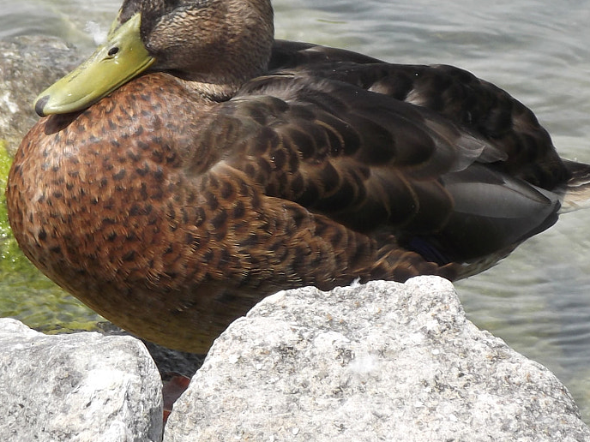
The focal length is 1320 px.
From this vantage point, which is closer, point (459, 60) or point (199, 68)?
point (199, 68)

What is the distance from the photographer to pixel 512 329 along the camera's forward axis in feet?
15.8

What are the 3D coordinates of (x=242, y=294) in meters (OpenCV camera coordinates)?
(-0.15, 0.20, 3.71)

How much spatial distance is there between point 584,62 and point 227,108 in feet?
11.1

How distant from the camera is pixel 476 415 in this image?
2.64 m

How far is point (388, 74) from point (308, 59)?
311 mm

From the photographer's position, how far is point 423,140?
4047 mm

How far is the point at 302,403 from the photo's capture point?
2.68 metres

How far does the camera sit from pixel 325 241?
3.78m

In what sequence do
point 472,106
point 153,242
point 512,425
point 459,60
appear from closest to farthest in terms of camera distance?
point 512,425 < point 153,242 < point 472,106 < point 459,60

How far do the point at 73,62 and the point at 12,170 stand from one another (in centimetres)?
149

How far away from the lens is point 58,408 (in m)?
2.15

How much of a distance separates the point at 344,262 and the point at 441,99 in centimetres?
80

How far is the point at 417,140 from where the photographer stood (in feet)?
13.2

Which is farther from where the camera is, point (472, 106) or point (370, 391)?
point (472, 106)

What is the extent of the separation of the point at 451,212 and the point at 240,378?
4.89ft

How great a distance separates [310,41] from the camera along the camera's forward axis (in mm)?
6733

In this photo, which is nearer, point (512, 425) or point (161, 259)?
point (512, 425)

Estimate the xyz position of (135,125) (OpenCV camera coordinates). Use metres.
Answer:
(-0.45, -0.27, 3.71)

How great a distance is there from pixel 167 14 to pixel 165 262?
83cm

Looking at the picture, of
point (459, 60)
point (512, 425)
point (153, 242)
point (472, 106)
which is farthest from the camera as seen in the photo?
point (459, 60)

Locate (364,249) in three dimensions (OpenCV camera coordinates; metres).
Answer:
(0.20, 0.08, 3.88)

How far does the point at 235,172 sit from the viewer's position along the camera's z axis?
3679 millimetres
